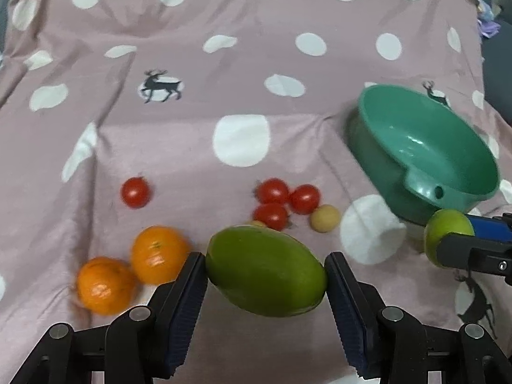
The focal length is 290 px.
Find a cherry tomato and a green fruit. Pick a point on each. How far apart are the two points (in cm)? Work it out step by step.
Cherry tomato: at (304, 200), depth: about 26.7 cm
Green fruit: at (265, 272), depth: about 9.8 cm
Difference in the image plane: about 3.9 cm
Depth difference = 26.7 - 9.8 = 16.9 cm
Straight-line distance = sqrt(difference in the image plane^2 + depth difference^2) = sqrt(3.9^2 + 16.9^2) = 17.3 cm
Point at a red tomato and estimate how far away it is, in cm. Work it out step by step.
Pixel: (273, 213)
Edge pixels: (258, 207), (287, 222)
Size in pixels = sqrt((287 - 258)^2 + (222 - 207)^2) = 33 px
Actual size: about 2.9 cm
Depth = focal length * actual size / size in pixels = 290 * 2.9 / 33 = 25.5 cm
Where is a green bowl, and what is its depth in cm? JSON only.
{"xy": [424, 158], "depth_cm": 38.3}
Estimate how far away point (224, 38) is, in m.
0.527
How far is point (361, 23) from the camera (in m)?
0.590
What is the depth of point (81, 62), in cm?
41.4
